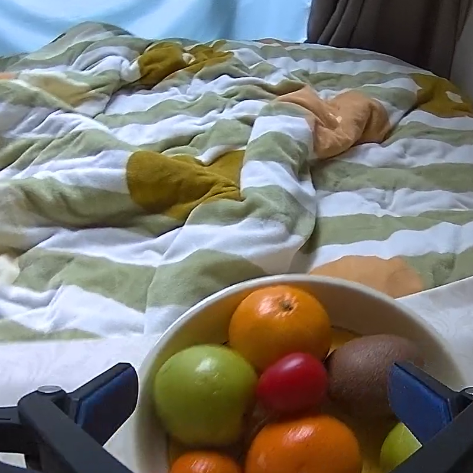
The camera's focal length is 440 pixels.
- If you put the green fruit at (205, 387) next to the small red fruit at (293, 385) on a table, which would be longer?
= green fruit
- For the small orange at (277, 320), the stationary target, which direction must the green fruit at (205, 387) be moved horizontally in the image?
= right
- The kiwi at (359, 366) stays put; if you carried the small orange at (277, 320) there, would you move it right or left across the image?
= right
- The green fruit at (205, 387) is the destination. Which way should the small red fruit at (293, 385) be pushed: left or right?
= left
